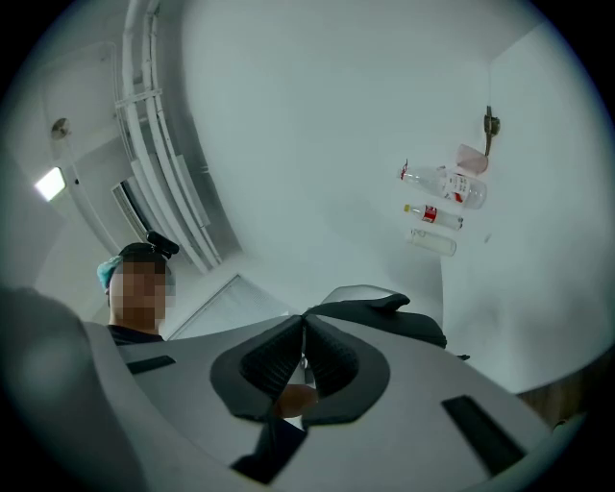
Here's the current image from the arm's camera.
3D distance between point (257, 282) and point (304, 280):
0.56 meters
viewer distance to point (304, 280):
1.41 meters
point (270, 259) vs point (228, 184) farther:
Point (270, 259)
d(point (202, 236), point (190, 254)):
0.26 meters
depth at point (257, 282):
1.57 meters
